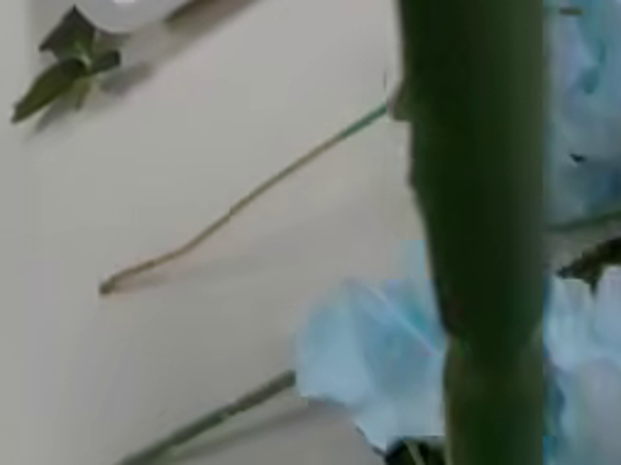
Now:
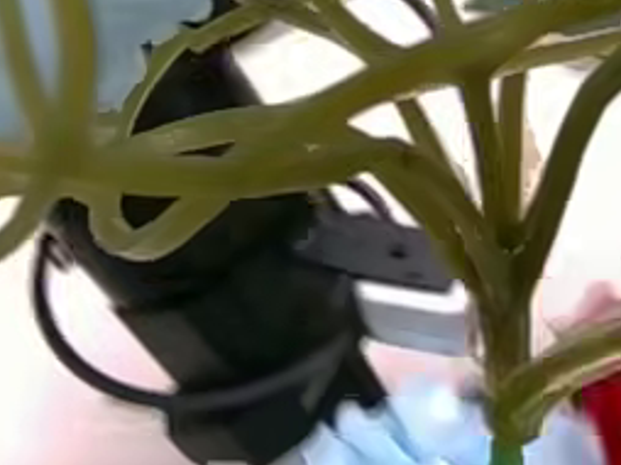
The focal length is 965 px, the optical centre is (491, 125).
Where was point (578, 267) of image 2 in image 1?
out of view
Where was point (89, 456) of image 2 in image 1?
[157, 357]
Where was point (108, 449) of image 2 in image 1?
[176, 349]
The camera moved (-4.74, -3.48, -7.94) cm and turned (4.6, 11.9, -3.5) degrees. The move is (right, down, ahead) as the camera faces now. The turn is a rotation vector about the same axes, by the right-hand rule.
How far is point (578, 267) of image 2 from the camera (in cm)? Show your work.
Match in image 1: out of view, so can't triangulate
Estimated depth: about 48.0 cm
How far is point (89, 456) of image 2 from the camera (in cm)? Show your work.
Match in image 1: (157, 357)
Lens distortion: small
With the camera's turn undone = (157, 357) rotated by (-4.6, -11.9, 3.5) degrees = (-119, 440)
Parallax in x = -119 - 89 = -208 px
Pixels from centre = -119 - 491 = -610 px
Depth = (focal length * move right - pixels from centre * move ahead) / parallax = (965 * (-4.74) - (-610) * (-7.94)) / (-208) = (-4574.1 - 4843.4) / (-208) = -9417.5 / (-208) = 45.3 cm
